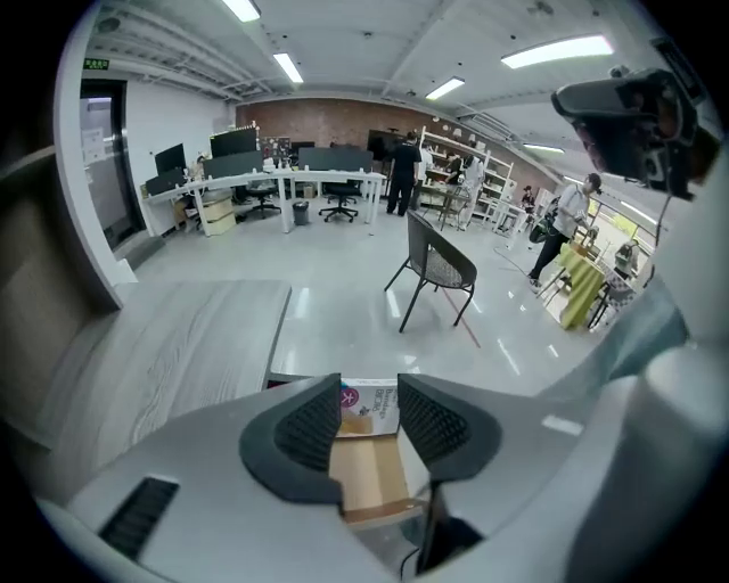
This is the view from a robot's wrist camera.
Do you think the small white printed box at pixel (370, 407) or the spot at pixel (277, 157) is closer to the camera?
the small white printed box at pixel (370, 407)

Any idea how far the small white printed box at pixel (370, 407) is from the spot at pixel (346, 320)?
0.92 m

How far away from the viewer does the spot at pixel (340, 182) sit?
2.40 m

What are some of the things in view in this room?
desks, monitors, chairs, shelves, people, ceiling lights, a table with a green cloth

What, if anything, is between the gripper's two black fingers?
a white box with printing on it

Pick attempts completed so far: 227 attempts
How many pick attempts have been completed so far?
227 attempts

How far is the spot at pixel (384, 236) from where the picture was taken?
2.31 m

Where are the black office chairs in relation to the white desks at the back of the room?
The black office chairs are next to the white desks.

